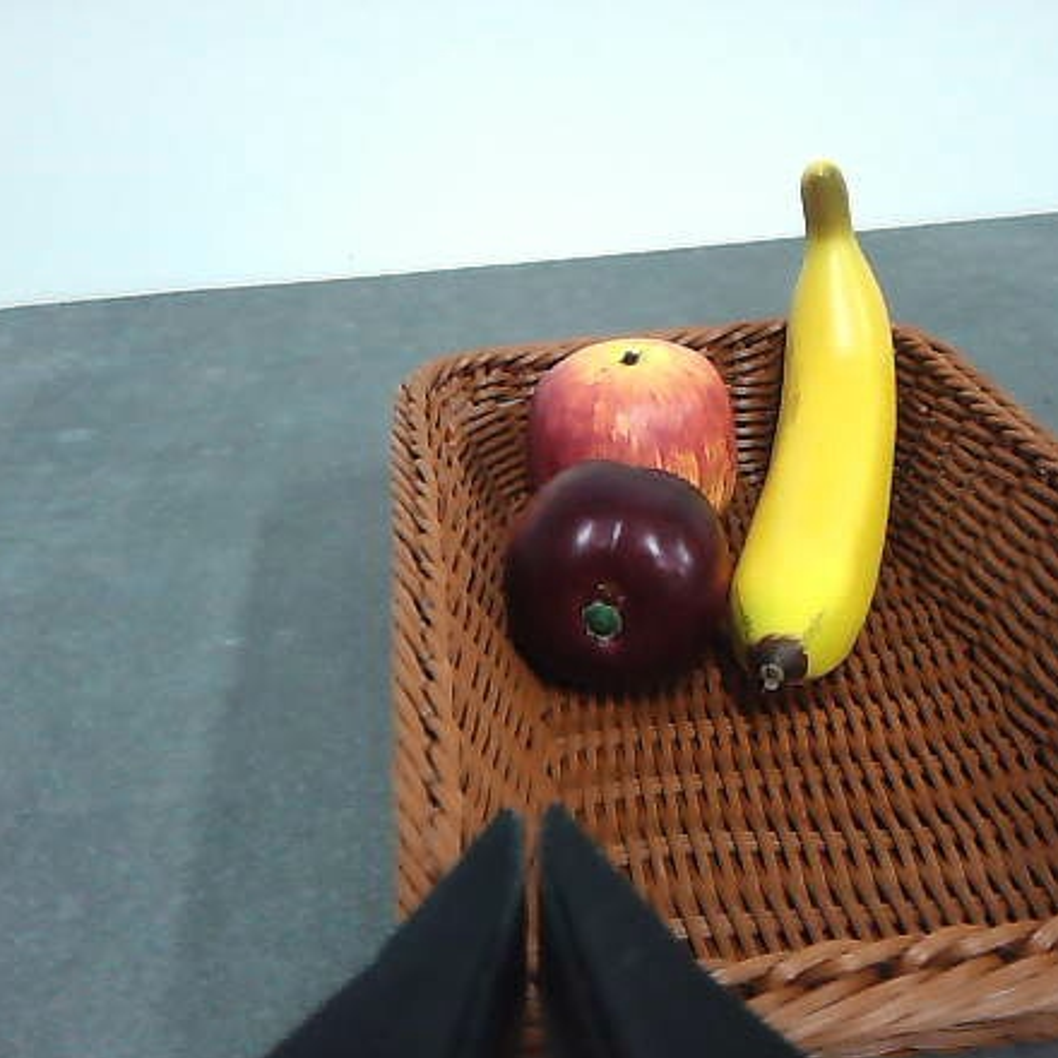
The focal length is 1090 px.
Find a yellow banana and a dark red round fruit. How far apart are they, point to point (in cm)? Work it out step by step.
Yellow banana: at (806, 575), depth ≈ 29.6 cm
Dark red round fruit: at (619, 566), depth ≈ 28.9 cm
Offset in the image plane ≈ 5.2 cm
Depth offset = 29.6 − 28.9 = 0.7 cm
Total distance = √(offset in the image plane² + depth offset²) = √(5.2² + 0.7²) = 5.2 cm
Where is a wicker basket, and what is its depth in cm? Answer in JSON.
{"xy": [1003, 830], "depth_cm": 26.8}
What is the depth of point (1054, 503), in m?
0.31
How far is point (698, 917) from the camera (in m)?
0.25
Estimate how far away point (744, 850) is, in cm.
26.8
